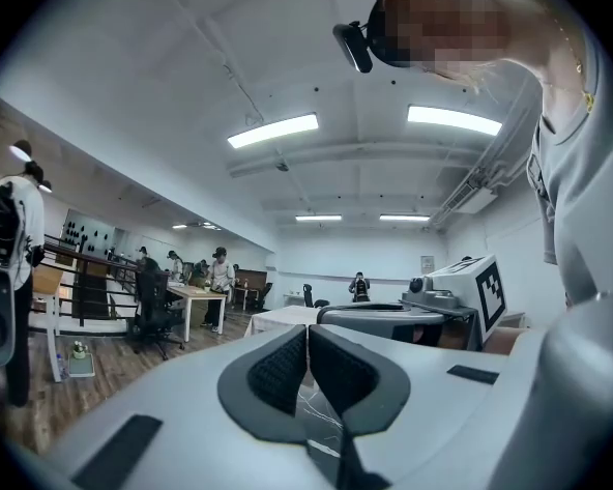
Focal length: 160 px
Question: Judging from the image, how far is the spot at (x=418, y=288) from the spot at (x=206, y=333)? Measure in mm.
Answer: 3183 mm

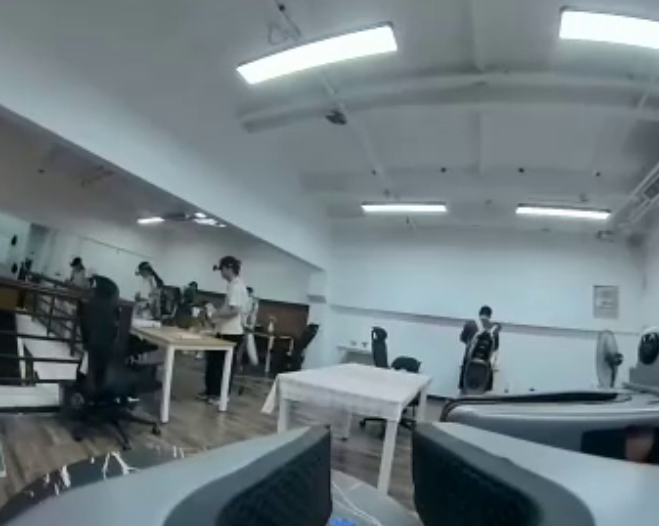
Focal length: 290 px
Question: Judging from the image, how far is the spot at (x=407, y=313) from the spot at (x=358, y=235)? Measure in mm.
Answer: 1721 mm

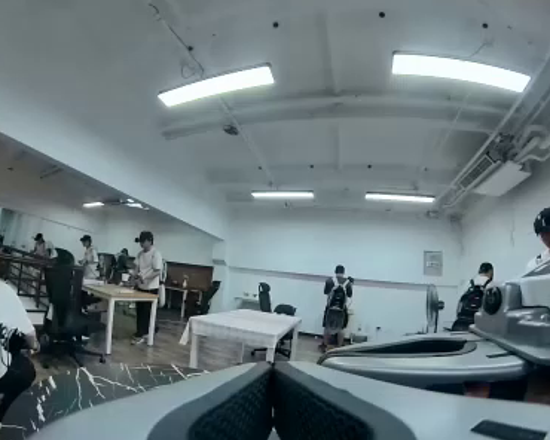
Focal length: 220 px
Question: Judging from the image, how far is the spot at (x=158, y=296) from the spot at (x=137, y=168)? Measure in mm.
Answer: 1964 mm

